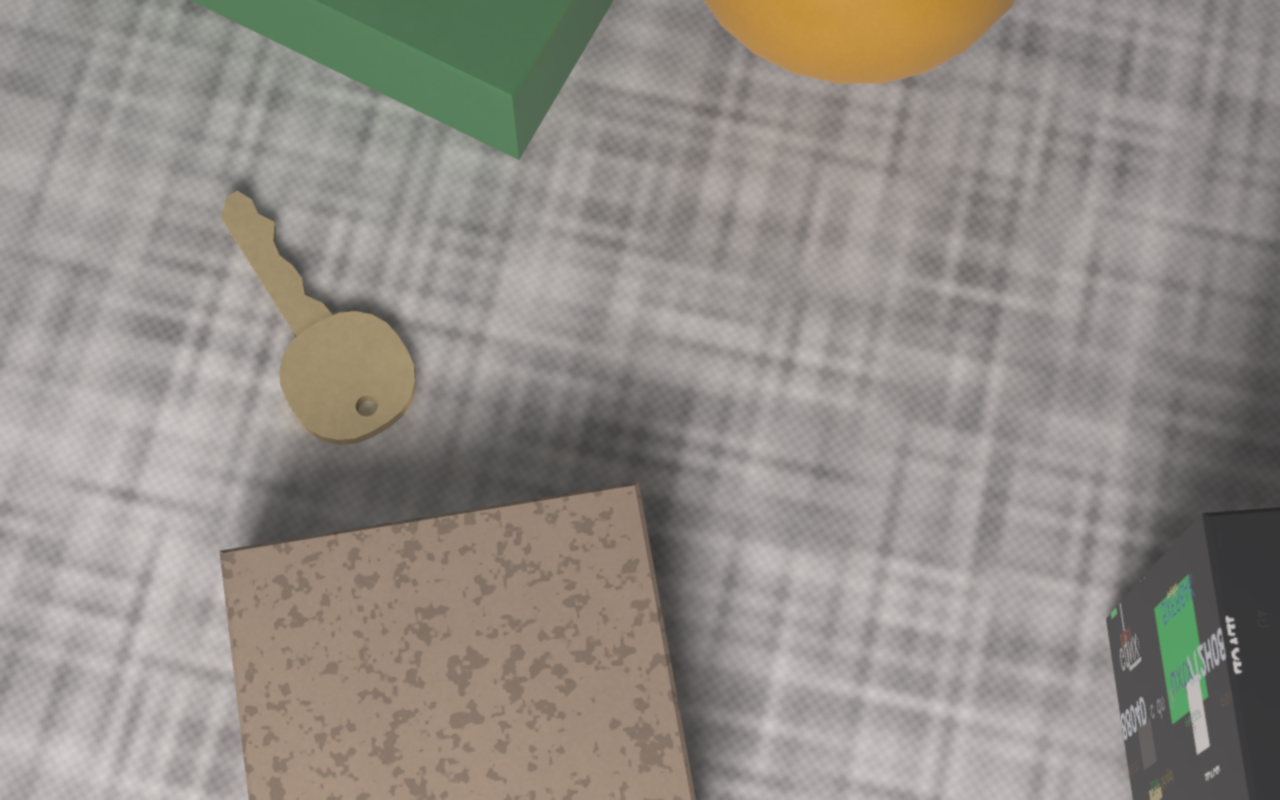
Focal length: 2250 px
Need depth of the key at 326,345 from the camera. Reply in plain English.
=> The camera sees the key at 326,345 at a depth of 40.8 centimeters.
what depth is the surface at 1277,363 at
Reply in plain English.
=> In camera coordinates, the surface at 1277,363 has a depth of 41.2 centimeters.
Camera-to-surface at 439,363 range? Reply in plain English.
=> Seen from the camera, the surface at 439,363 lies at a depth of 41.1 centimeters.
